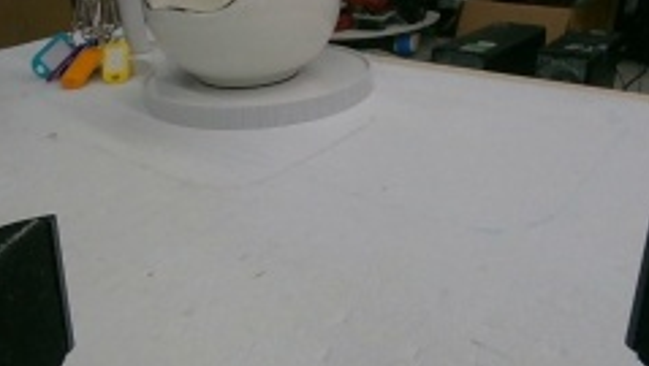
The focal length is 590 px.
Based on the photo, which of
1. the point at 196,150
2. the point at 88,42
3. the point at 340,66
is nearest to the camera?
the point at 196,150

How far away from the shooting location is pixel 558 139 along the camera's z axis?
335 millimetres

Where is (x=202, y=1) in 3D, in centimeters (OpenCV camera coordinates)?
(-9.2, -13.6, 44.3)

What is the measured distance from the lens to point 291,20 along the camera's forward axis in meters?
0.37

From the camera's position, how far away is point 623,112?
1.210 feet

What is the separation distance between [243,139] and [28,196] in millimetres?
125

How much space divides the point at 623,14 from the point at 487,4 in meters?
0.55

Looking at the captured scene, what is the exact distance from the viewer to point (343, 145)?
1.117 ft

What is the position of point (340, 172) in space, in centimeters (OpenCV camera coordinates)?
(0.8, -0.5, 30.9)

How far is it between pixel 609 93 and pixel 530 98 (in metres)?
0.05

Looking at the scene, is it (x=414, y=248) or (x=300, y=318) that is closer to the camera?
(x=300, y=318)

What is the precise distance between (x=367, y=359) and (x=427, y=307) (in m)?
0.03

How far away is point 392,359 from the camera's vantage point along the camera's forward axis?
0.18m

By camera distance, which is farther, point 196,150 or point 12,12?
point 12,12

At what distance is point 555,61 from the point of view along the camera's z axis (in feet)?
5.33

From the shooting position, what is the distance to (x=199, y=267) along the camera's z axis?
0.769 feet

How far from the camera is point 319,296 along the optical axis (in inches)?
8.47

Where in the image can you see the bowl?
(245,17)
